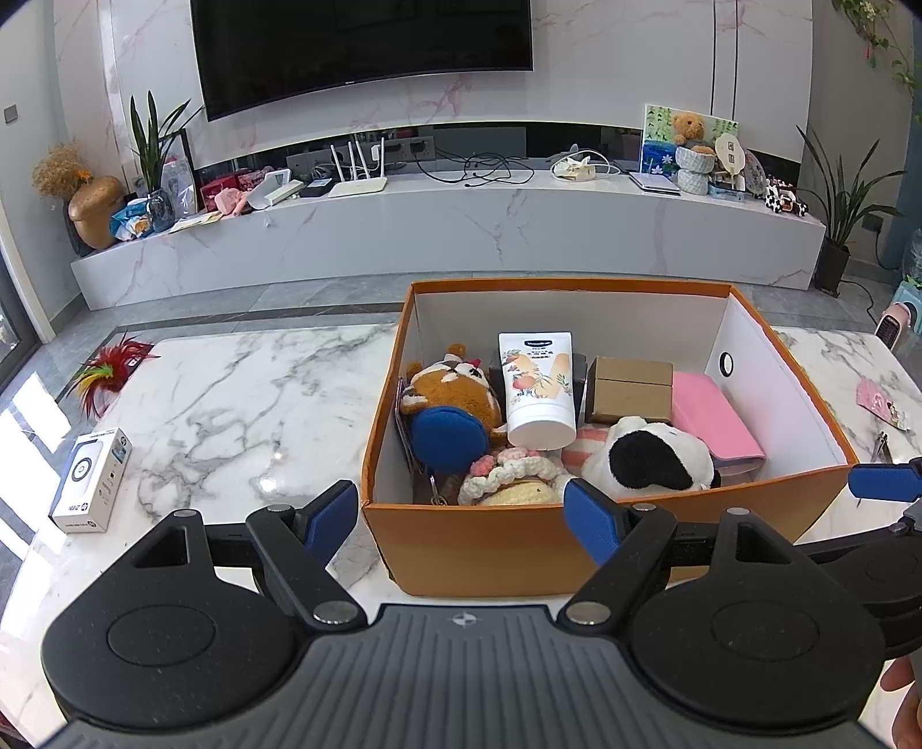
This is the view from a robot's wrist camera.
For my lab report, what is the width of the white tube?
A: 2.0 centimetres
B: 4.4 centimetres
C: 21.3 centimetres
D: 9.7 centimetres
B
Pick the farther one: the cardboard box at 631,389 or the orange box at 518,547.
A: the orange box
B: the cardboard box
B
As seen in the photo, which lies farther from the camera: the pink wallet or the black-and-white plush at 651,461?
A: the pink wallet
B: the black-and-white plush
A
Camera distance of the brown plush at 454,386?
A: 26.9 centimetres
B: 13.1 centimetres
A
